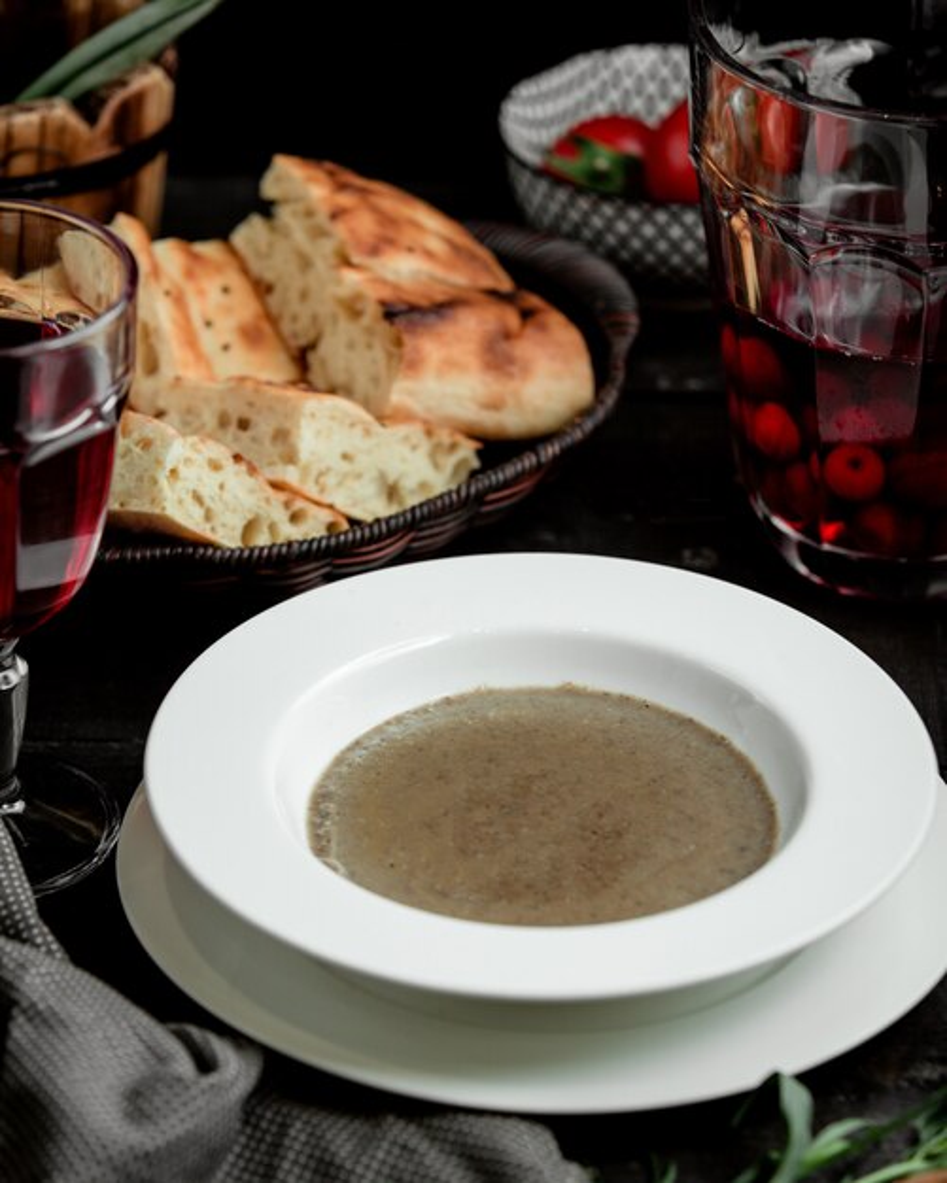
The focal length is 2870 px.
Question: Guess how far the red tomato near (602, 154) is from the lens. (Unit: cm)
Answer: 135.9 cm

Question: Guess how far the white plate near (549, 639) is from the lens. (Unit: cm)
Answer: 98.1 cm

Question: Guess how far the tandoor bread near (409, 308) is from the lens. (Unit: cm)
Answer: 117.1 cm

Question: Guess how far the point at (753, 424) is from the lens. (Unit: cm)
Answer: 110.8 cm

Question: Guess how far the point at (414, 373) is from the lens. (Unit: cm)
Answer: 115.0 cm

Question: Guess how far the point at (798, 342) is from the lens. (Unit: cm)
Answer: 106.7 cm

